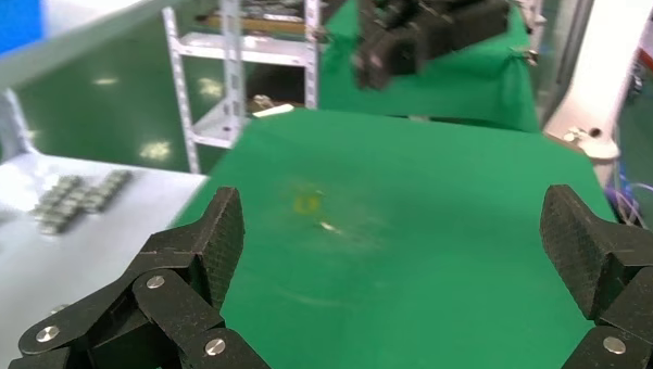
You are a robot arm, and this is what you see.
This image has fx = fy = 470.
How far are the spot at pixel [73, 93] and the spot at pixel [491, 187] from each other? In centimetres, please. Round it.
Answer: Roughly 280 cm in a straight line.
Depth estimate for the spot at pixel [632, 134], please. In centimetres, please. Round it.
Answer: Close to 265 cm.
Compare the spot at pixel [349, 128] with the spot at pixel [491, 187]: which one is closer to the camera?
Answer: Looks like the spot at pixel [491, 187].
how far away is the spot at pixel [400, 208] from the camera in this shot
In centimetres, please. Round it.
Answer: Looks like 66 cm.
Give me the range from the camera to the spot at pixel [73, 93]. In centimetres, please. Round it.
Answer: The depth is 284 cm.
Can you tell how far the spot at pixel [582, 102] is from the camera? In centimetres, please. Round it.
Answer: That's 179 cm.
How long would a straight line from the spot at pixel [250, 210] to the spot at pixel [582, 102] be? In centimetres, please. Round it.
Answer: About 164 cm.
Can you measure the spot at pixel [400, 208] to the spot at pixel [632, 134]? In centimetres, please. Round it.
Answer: That's roughly 265 cm.
